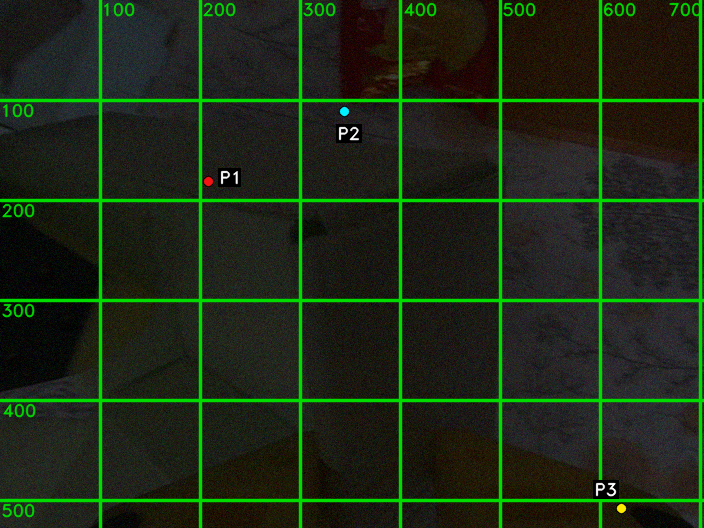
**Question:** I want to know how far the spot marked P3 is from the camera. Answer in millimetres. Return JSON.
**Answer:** {"estimate_mm": 62}

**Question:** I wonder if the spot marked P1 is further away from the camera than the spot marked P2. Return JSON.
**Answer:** {"estimate": false}

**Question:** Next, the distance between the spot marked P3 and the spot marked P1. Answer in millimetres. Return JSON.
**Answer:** {"estimate_mm": 79}

